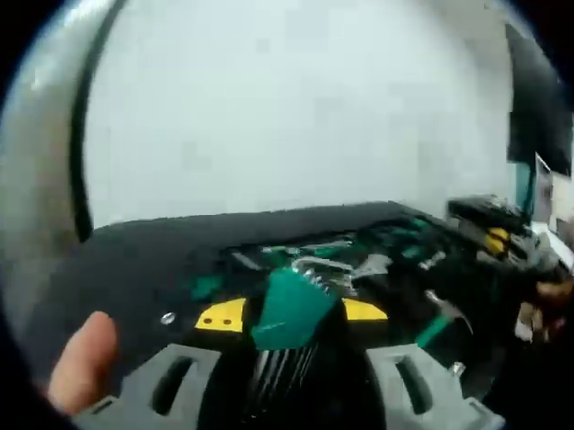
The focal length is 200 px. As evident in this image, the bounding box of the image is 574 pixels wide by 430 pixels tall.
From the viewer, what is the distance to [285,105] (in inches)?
21.38

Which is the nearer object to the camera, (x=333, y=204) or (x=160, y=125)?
(x=160, y=125)

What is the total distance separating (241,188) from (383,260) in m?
0.452

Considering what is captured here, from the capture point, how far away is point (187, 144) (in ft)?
1.605

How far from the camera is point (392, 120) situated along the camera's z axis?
68.6 centimetres

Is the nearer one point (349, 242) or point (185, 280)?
point (185, 280)

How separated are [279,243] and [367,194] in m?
0.560

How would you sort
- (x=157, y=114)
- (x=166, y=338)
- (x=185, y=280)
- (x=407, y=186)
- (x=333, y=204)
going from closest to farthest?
1. (x=166, y=338)
2. (x=185, y=280)
3. (x=157, y=114)
4. (x=333, y=204)
5. (x=407, y=186)

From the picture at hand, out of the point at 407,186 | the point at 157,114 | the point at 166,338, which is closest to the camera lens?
the point at 166,338

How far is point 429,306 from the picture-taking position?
7.16 inches

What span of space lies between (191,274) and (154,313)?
0.098 m

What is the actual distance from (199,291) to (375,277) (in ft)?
0.833

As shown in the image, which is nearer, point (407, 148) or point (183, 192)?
point (183, 192)

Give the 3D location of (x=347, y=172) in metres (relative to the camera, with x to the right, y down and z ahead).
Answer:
(0.226, -0.161, 0.697)

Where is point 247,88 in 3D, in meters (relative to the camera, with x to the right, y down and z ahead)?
(-0.118, -0.379, 0.488)

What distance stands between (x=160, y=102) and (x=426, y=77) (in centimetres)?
124.6

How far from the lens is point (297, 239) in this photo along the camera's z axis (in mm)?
371

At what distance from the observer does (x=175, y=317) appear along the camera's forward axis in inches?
7.54

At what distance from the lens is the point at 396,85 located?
63.1cm

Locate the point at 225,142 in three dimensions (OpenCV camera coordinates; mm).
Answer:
(-180, -212, 528)

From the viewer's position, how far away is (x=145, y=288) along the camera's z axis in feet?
0.756

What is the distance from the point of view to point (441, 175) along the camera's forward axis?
93.9 cm

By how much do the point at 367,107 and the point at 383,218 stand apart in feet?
1.469
